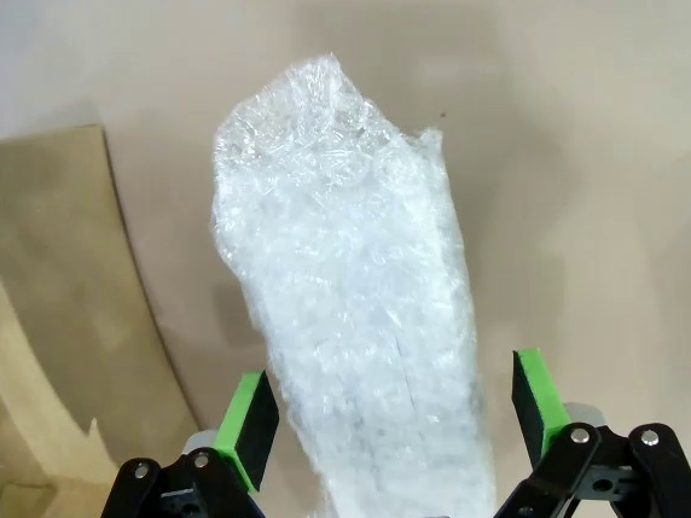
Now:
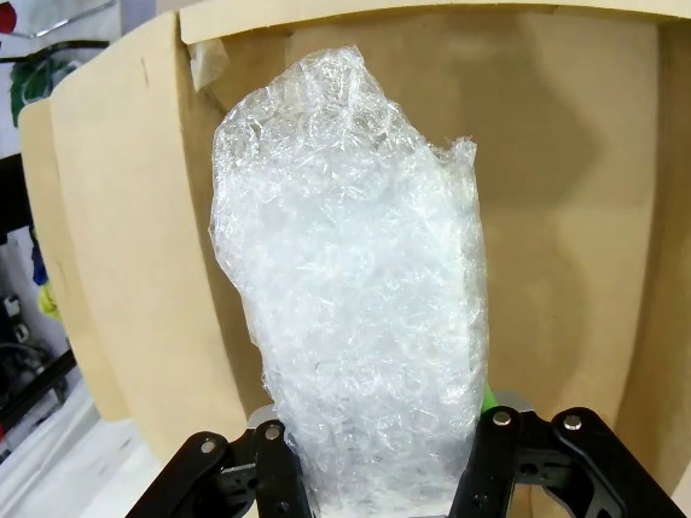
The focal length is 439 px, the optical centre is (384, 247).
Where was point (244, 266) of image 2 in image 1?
moved
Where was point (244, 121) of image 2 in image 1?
moved
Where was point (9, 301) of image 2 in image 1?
out of view
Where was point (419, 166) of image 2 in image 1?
moved
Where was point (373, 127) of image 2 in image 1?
moved
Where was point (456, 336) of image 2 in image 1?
moved
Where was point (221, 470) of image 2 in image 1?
on the gripper
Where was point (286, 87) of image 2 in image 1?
moved
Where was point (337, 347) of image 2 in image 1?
moved
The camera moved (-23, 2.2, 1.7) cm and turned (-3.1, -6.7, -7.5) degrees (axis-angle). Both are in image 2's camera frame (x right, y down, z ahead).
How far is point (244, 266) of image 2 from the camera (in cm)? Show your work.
Same point in image 1: it moved, so can't triangulate
Depth by eye ≈ 9.2 cm
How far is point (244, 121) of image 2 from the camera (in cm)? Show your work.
Same point in image 1: it moved, so can't triangulate
Depth by eye ≈ 8.8 cm
